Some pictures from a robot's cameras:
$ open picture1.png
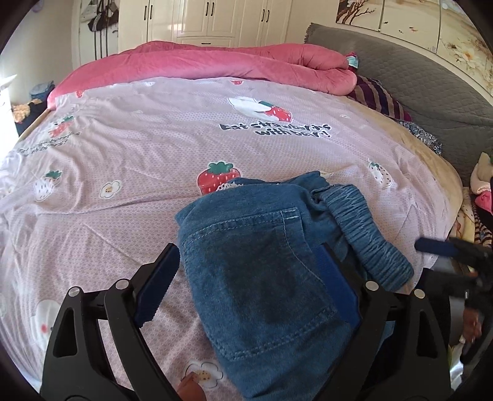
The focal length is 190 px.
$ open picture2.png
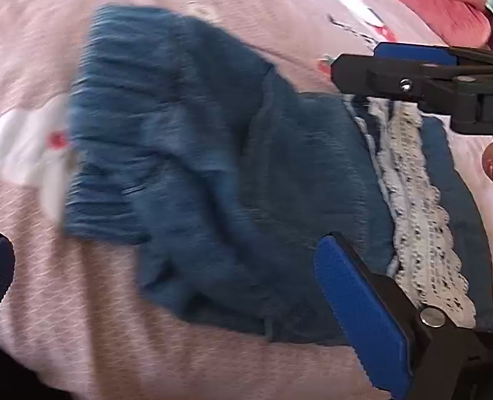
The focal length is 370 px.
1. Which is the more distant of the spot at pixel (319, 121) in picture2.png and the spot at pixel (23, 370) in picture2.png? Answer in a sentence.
Checking the spot at pixel (319, 121) in picture2.png against the spot at pixel (23, 370) in picture2.png, the farther from the camera turns out to be the spot at pixel (319, 121) in picture2.png.
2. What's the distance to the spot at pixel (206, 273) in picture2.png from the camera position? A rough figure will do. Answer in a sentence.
The camera is separated from the spot at pixel (206, 273) in picture2.png by 16 cm.
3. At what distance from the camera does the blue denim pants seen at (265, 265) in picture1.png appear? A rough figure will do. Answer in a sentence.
Along the camera's viewing axis, the blue denim pants seen at (265, 265) in picture1.png is 13 cm out.
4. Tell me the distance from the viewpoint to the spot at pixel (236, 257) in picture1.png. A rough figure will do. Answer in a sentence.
The camera sees the spot at pixel (236, 257) in picture1.png at a depth of 13 cm.
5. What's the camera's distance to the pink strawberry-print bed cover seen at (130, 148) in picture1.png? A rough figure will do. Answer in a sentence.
The distance from the camera to the pink strawberry-print bed cover seen at (130, 148) in picture1.png comes out to 26 cm.
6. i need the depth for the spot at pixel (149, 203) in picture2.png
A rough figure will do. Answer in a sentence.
The z-distance from the camera to the spot at pixel (149, 203) in picture2.png is 15 cm.
